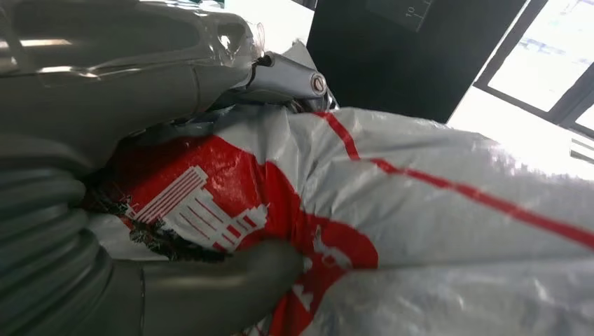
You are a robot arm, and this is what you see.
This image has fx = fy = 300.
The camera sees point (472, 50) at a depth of 8.0 in.
